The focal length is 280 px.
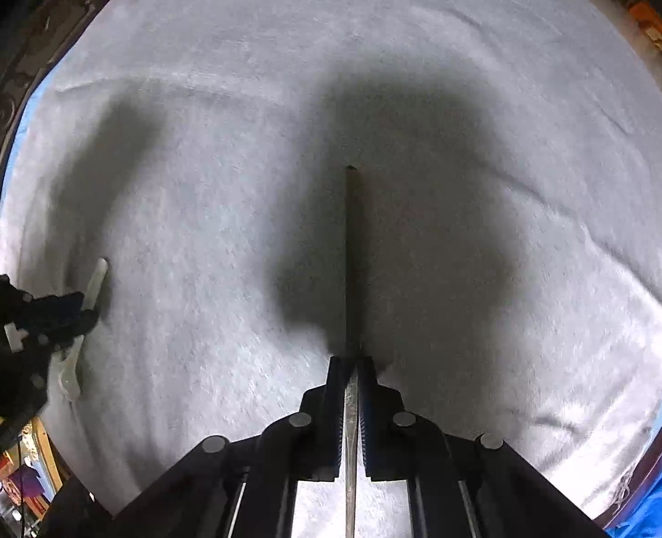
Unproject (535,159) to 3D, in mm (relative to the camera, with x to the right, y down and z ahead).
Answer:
(111, -64, 116)

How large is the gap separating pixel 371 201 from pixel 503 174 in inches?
2.82

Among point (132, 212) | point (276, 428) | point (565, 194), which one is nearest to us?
point (276, 428)

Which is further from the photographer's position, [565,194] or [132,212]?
[132,212]

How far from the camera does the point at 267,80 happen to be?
0.13m

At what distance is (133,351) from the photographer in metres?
0.14

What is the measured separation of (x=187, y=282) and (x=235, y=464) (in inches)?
3.92

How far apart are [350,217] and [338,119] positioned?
0.05 meters

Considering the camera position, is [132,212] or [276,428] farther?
[132,212]

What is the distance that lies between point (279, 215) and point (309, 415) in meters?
0.09

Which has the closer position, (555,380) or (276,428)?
(276,428)

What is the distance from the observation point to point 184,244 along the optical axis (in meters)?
0.13

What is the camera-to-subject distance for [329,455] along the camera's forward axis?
6.6 cm

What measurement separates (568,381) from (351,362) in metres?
0.14

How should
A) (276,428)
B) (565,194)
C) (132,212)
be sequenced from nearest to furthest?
(276,428) < (565,194) < (132,212)

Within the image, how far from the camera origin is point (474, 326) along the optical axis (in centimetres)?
12.2

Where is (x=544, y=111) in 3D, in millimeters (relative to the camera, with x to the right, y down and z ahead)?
(127, -101, 113)

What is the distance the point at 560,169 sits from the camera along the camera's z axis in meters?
0.11

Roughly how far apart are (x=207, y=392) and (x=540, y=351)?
18.9 cm

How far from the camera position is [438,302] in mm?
124

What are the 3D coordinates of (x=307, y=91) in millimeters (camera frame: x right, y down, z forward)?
(-13, -94, 125)

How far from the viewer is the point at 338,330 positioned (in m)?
0.13

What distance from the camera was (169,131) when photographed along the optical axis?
0.13m
